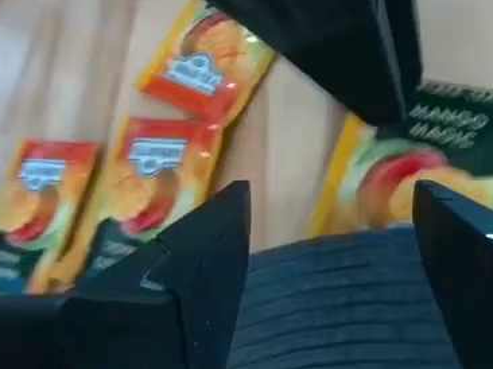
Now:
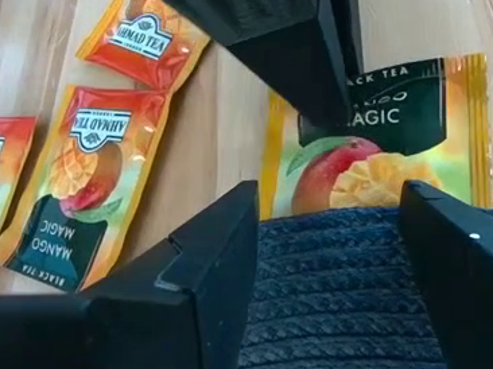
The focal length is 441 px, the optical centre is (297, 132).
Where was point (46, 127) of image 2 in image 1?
[105, 153]
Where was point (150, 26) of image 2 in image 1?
[203, 63]
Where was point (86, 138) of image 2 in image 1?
[144, 164]
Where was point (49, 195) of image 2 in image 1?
[110, 217]
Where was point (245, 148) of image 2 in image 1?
[295, 179]
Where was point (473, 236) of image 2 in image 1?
on the gripper
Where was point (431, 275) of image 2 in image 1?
on the gripper
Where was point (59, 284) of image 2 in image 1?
hidden
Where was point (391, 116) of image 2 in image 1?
moved
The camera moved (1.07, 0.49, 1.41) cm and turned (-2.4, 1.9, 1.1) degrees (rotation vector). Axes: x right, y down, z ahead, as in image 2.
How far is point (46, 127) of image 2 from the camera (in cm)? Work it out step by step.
In image 1: (105, 153)
Lens distortion: small
Corrected for the turn = (105, 153) rotated by (2.4, -1.9, -1.1) degrees = (88, 139)
Disparity in x = 88 − 46 = 42 px
Pixels from centre = 88 − 297 = -209 px
Depth = (focal length × move right − pixels from centre × move ahead) / disparity = (441 × 1.07 − (-209) × 1.41) / 42 = (471.87 − (-294.69)) / 42 = 766.56 / 42 = 18.3 cm
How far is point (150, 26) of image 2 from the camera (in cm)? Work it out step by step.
In image 1: (203, 63)
Lens distortion: small
Corrected for the turn = (203, 63) rotated by (2.4, -1.9, -1.1) degrees = (185, 45)
Disparity in x = 185 − 150 = 35 px
Pixels from centre = 185 − 297 = -112 px
Depth = (focal length × move right − pixels from centre × move ahead) / disparity = (441 × 1.07 − (-112) × 1.41) / 35 = (471.87 − (-157.92)) / 35 = 629.79 / 35 = 18.0 cm
